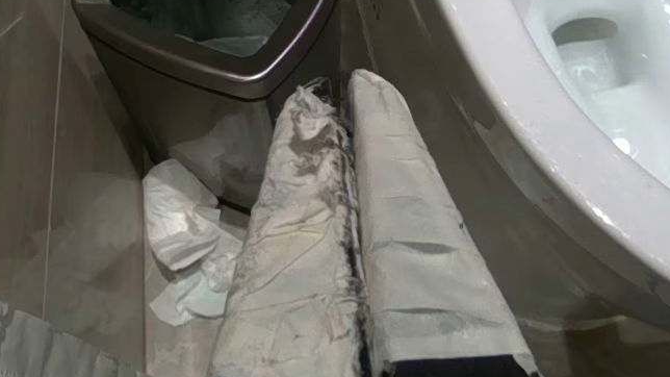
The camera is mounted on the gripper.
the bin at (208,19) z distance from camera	75.9cm
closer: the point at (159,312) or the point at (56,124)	the point at (56,124)
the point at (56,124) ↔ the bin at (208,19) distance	24.4cm
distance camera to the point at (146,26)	62.2cm
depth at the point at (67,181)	58.8cm
